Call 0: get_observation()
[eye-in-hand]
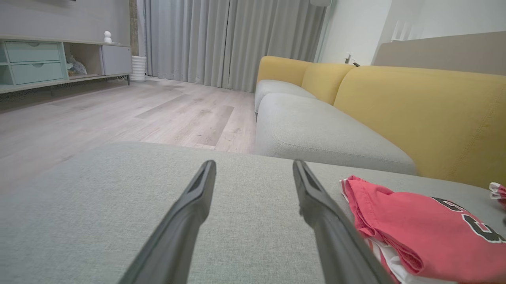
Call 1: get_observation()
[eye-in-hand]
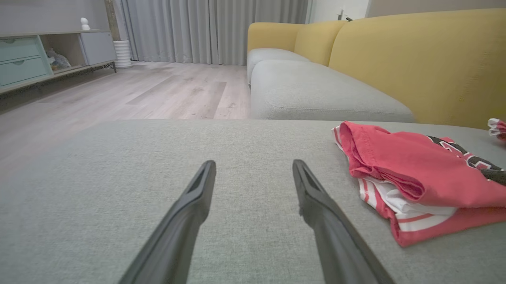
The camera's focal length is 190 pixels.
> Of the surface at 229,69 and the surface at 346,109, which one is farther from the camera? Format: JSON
{"value": "surface at 229,69"}
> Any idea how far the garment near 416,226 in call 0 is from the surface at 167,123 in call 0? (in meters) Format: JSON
{"value_m": 1.593}
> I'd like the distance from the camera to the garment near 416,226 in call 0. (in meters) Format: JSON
{"value_m": 0.223}
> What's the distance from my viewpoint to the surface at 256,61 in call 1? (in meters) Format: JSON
{"value_m": 1.670}
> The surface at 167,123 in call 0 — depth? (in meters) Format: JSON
{"value_m": 1.525}
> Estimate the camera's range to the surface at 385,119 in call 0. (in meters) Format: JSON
{"value_m": 0.951}
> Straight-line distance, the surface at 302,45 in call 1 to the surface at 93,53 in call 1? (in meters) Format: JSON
{"value_m": 2.321}
